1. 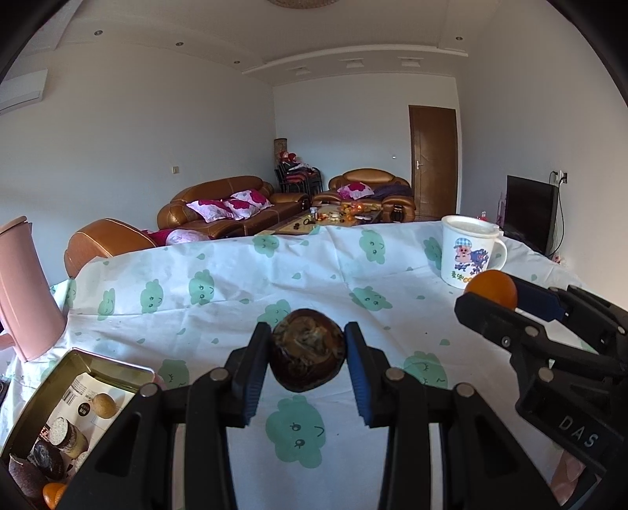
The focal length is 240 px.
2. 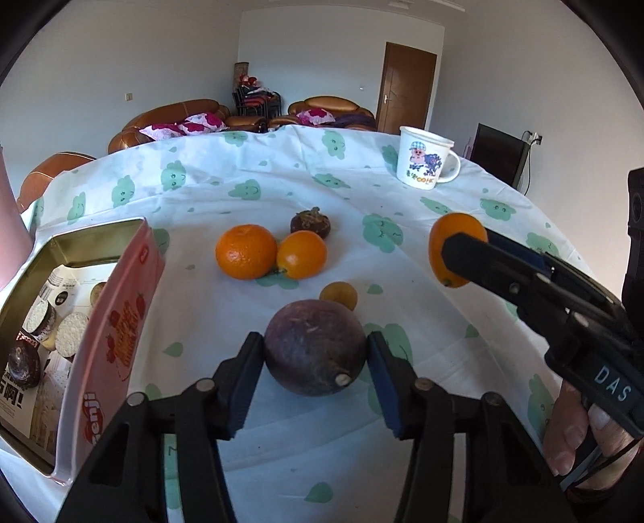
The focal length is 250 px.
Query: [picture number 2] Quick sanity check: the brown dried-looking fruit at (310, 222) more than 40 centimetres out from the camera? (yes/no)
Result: no
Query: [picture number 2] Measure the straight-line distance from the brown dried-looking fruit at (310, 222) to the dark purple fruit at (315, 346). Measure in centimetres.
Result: 15 centimetres
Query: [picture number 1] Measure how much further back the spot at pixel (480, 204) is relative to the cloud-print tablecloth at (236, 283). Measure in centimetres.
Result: 253 centimetres
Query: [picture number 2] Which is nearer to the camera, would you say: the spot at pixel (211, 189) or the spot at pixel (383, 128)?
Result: the spot at pixel (211, 189)
